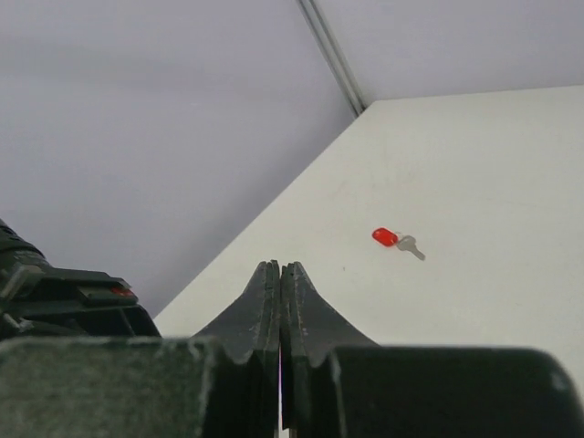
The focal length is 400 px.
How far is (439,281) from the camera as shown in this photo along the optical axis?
0.460 metres

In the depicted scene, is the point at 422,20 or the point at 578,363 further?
the point at 422,20

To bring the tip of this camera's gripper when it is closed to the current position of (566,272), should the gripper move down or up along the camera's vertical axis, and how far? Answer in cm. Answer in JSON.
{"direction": "down", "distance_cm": 3.4}

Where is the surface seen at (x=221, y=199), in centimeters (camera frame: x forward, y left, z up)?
(82.1, 14.8, 4.1)

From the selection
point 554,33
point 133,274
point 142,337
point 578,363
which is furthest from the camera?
point 133,274

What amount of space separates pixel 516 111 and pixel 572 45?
0.108 meters

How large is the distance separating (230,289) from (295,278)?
563mm

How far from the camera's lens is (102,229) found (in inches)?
27.74

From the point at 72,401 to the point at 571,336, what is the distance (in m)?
0.420

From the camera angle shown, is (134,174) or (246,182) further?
(246,182)

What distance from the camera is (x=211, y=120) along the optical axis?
778 mm

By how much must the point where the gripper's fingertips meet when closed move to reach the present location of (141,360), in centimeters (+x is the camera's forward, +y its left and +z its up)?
(-11.8, 0.8, 0.8)

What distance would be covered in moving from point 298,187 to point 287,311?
716 mm

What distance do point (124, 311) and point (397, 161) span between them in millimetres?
556

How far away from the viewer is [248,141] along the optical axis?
32.70 inches

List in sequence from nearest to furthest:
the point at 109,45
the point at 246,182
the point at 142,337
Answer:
the point at 142,337
the point at 109,45
the point at 246,182

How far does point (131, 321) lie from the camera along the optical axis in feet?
0.786

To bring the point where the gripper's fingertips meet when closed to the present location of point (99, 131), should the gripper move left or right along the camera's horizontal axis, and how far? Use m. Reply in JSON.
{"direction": "left", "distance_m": 0.330}

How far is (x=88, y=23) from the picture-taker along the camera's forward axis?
63.6 cm

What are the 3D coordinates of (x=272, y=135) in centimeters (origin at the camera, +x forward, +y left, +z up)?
(85.8, 4.3, 18.2)

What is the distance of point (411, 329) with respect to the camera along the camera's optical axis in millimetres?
431

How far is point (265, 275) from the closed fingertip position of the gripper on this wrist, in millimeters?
26

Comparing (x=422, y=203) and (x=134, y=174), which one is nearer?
(x=422, y=203)

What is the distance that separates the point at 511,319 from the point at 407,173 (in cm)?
31.6

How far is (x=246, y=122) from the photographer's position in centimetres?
82.1

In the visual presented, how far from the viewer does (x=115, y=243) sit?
0.720 m

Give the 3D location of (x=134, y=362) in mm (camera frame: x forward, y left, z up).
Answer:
(31, 13, -12)
